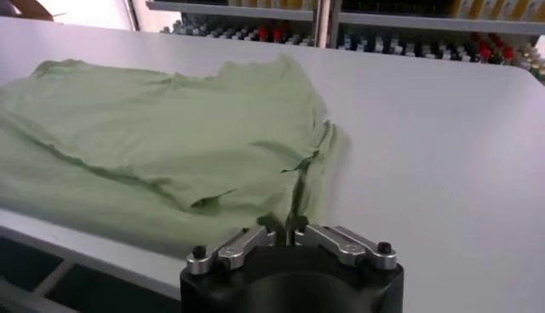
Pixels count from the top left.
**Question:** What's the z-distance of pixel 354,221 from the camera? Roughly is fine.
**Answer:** 28 cm.

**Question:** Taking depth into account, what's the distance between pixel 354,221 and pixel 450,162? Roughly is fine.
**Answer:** 16 cm.

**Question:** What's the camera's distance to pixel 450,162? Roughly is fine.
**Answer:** 34 cm.

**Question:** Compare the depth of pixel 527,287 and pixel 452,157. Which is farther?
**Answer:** Pixel 452,157.

